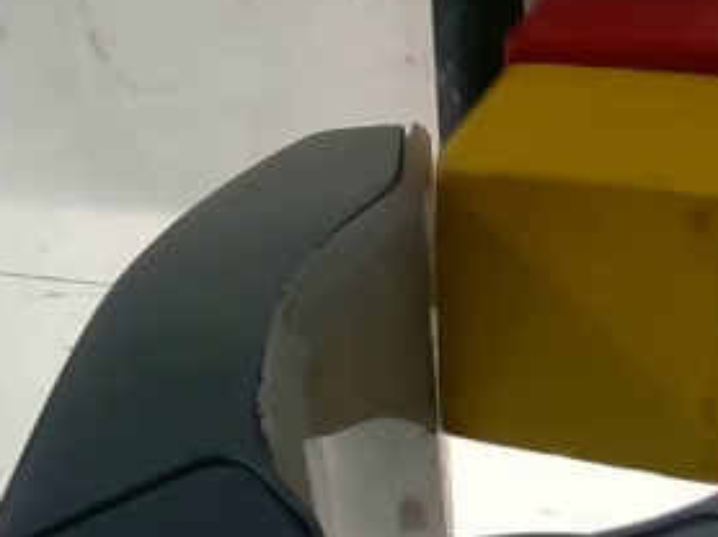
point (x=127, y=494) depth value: 0.075m.
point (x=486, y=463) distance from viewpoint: 0.240m.
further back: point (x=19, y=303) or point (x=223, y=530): Point (x=19, y=303).
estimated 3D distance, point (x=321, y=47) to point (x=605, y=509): 0.124m.
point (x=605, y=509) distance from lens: 0.234m.
